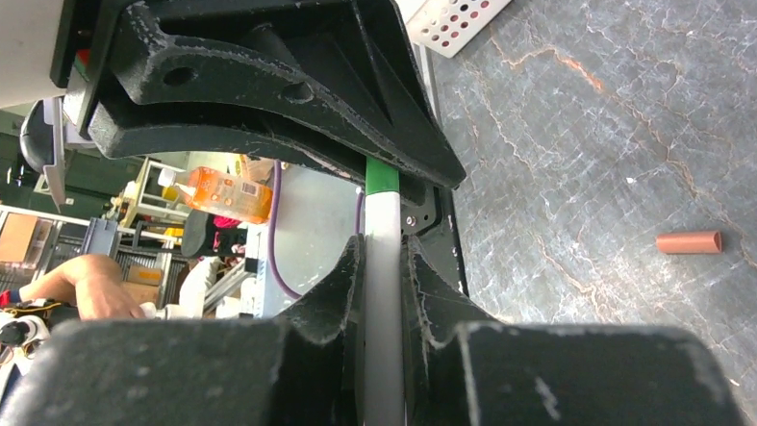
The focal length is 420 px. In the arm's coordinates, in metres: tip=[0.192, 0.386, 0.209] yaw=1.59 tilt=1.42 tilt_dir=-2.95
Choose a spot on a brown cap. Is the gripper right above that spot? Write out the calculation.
Brown cap: pixel (680, 242)
Spot straight below the gripper: (629, 310)
Error right in the image: about 0.043 m
Error up in the image: about 0.031 m
Image right, in the arm's axes = (cos(yaw), sin(yaw)) = (cos(1.59), sin(1.59)) = (-0.019, 1.000)
Image up, in the arm's axes = (-sin(yaw), cos(yaw)) = (-1.000, -0.019)
Move = error right * image right + error up * image up = 0.043 * (-0.019, 1.000) + 0.031 * (-1.000, -0.019) = (-0.032, 0.042) m
New position = tip + move = (0.192, 0.386) + (-0.032, 0.042) = (0.160, 0.428) m
Length of the move = sqrt((-0.032)^2 + 0.042^2) = 0.053 m
Lined up (within 0.02 m)? 0.053 >= 0.02, so no
